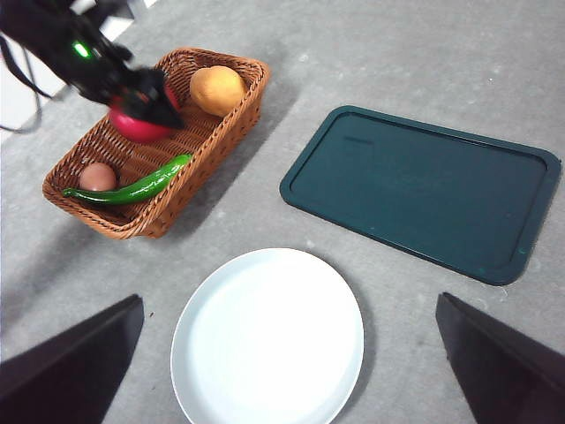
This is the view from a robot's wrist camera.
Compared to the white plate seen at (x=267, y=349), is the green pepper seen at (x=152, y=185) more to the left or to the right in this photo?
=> left
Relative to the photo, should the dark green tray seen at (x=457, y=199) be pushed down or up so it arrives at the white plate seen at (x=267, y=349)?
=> down
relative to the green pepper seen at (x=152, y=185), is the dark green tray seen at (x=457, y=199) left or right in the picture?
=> right
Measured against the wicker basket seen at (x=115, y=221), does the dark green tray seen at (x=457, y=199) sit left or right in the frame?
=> right
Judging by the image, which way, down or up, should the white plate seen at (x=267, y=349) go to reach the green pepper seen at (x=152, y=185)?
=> up
